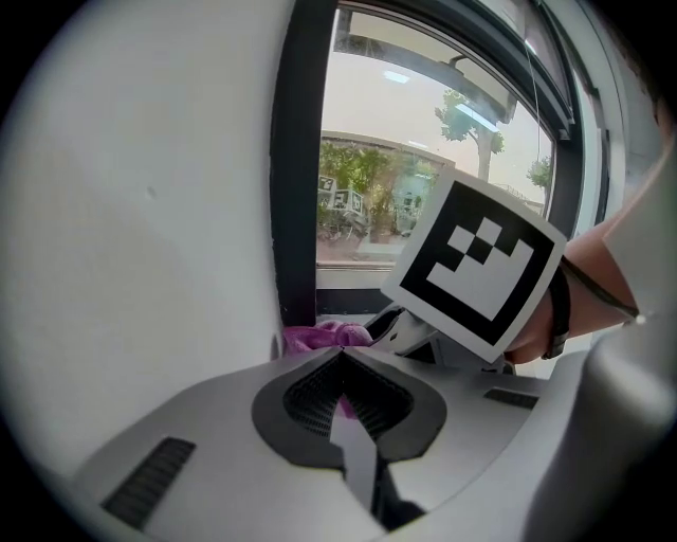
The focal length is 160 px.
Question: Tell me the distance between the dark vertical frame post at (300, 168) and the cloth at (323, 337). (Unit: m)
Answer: 0.153

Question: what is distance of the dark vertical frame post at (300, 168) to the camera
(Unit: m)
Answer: 0.121

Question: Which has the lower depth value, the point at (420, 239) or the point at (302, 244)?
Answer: point at (420, 239)

